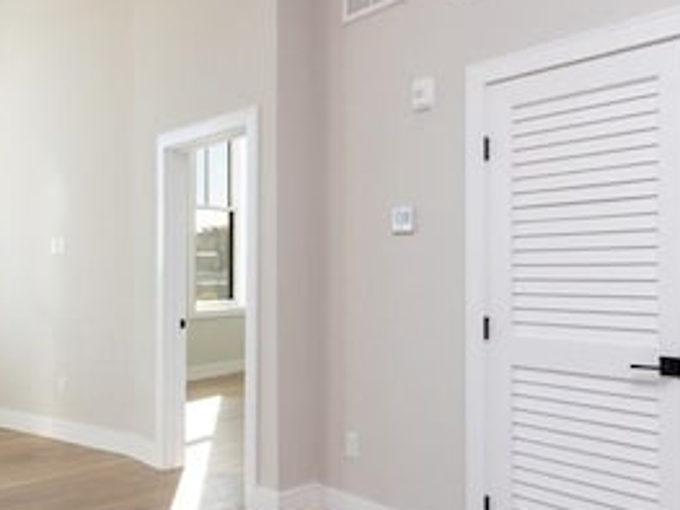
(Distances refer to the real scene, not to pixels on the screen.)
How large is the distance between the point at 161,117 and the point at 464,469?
2.79m

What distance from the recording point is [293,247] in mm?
3535

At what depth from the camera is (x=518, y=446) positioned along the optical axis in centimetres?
274

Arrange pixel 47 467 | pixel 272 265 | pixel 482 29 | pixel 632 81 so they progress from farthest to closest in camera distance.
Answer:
pixel 47 467 → pixel 272 265 → pixel 482 29 → pixel 632 81

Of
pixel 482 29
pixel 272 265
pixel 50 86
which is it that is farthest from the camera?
pixel 50 86

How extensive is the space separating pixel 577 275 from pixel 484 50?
995 millimetres

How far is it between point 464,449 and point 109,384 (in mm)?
2839

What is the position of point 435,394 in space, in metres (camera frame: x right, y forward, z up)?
(0.42, 3.06, -0.61)

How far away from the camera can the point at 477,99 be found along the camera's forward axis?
9.46 ft

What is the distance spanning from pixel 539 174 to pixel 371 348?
118 cm

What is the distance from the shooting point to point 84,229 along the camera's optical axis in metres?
5.01

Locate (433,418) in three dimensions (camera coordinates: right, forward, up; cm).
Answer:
(41, 307, -72)

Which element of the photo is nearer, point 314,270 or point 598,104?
point 598,104

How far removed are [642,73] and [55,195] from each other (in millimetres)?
4217

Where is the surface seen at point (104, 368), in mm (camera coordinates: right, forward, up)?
(-1631, 4873, -795)

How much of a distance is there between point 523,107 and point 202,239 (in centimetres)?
617

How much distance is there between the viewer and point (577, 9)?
8.45ft

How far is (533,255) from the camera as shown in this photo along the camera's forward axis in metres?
2.71

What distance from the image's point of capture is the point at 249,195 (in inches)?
145

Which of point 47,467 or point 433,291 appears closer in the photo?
point 433,291

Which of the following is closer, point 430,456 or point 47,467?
point 430,456

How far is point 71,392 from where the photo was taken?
5053mm

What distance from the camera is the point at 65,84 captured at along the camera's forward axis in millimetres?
5155
